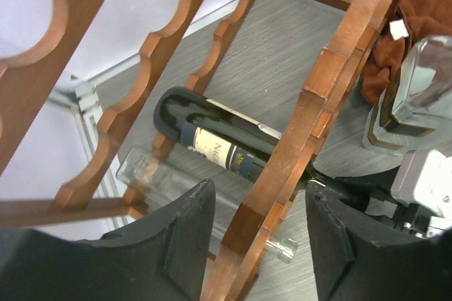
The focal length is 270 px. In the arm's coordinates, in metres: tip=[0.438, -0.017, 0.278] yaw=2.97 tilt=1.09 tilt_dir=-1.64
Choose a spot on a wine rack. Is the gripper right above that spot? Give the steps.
Wine rack: at (266, 204)
Where the gripper would land: (260, 185)
Offset right in the picture ≈ 0.004 m
Offset up in the picture ≈ -0.010 m
Picture right, in the arm's axes = (cos(yaw), sin(yaw)) = (cos(2.97), sin(2.97)) = (-0.985, 0.171)
Picture up, in the arm's axes = (-sin(yaw), cos(yaw)) = (-0.171, -0.985)
Move = offset right × picture right + offset up × picture up = 0.004 × (-0.985, 0.171) + (-0.010) × (-0.171, -0.985) = (-0.002, 0.011) m
New position = tip + move = (0.438, -0.017) + (-0.002, 0.011) = (0.436, -0.006) m
Distance to move = √((-0.002)² + 0.011²) = 0.011 m
Lined up (within 0.02 m)? 0.011 < 0.02, so yes
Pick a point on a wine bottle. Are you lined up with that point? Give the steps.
Wine bottle: at (442, 97)
Where the gripper would land: (260, 185)
Offset right in the picture ≈ 0.124 m
Offset up in the picture ≈ 0.066 m
Picture right, in the arm's axes = (cos(yaw), sin(yaw)) = (cos(2.97), sin(2.97)) = (-0.985, 0.171)
Picture up, in the arm's axes = (-sin(yaw), cos(yaw)) = (-0.171, -0.985)
Move = offset right × picture right + offset up × picture up = 0.124 × (-0.985, 0.171) + 0.066 × (-0.171, -0.985) = (-0.133, -0.044) m
New position = tip + move = (0.438, -0.017) + (-0.133, -0.044) = (0.305, -0.061) m
Distance to move = √((-0.133)² + (-0.044)²) = 0.140 m
Lined up (within 0.02 m)? 0.140 ≥ 0.02, so no
